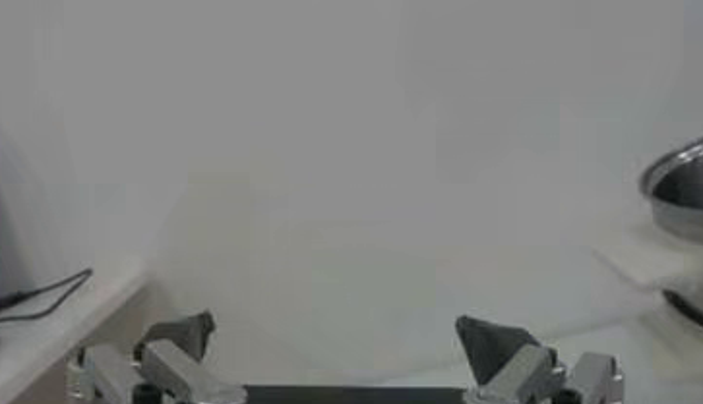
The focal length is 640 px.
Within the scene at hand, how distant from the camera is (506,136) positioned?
702 mm

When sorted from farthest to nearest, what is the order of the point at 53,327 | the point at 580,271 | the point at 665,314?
1. the point at 580,271
2. the point at 53,327
3. the point at 665,314

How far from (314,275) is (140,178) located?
236 millimetres

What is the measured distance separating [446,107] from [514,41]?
9.9cm

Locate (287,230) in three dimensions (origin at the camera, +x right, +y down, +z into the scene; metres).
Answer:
(-0.075, 0.033, 0.740)

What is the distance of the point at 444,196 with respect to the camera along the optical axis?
2.361 feet

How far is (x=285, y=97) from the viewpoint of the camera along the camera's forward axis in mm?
712

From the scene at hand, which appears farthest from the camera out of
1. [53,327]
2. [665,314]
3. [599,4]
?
[599,4]

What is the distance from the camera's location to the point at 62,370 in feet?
2.559

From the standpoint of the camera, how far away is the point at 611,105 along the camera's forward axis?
0.689 m

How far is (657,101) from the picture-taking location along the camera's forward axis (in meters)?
0.685

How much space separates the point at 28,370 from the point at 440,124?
0.467 metres

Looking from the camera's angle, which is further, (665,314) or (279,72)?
(279,72)

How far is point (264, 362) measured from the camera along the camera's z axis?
30.39 inches

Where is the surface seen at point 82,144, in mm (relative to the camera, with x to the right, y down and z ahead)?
(-323, -70, 742)

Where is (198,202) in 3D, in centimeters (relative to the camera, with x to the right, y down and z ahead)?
(-18.1, -0.1, 74.2)

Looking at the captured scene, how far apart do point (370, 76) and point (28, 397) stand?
584mm

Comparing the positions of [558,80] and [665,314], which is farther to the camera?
[558,80]

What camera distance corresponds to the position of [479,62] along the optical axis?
0.689 metres

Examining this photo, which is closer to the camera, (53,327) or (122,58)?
(53,327)

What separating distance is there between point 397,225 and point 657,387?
296 mm

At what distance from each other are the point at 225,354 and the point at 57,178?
296mm

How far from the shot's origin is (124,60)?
71.9cm
